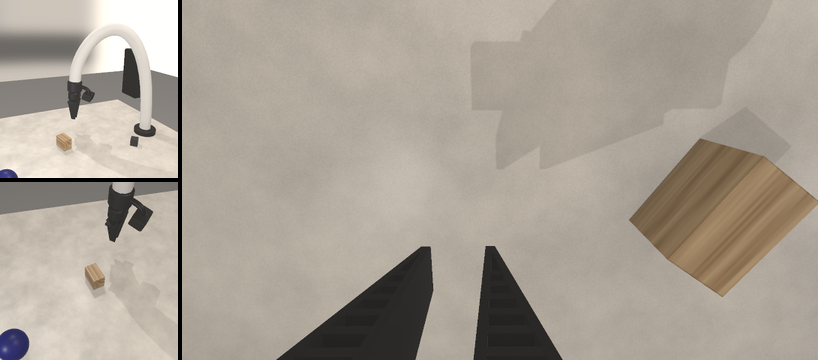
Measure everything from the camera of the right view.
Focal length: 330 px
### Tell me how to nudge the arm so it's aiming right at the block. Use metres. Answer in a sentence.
For a straight-on approach to the block, shift the end effector 0.099 m right and 0.008 m up.

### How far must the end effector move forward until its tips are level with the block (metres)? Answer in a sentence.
In the pointing direction, the distance still to close between the jaws and the block is 0.026 m.

